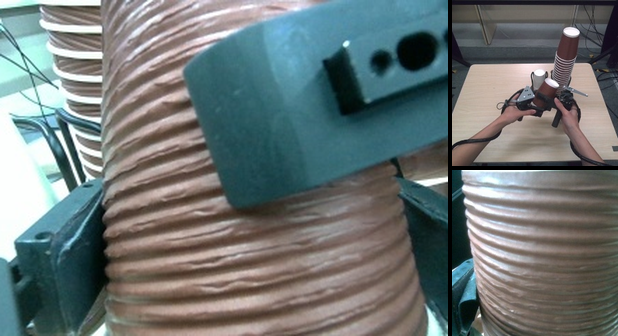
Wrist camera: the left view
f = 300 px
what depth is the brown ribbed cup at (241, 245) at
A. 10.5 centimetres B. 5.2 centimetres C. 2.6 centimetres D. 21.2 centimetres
B

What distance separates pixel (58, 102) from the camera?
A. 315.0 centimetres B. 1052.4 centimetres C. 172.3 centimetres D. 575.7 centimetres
C

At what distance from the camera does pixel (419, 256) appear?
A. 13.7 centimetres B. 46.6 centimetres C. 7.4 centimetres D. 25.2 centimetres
C

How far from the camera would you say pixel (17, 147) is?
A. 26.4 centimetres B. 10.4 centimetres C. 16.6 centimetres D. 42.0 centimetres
C

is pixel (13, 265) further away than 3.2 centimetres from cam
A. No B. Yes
B

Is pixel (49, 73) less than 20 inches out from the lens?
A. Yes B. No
B

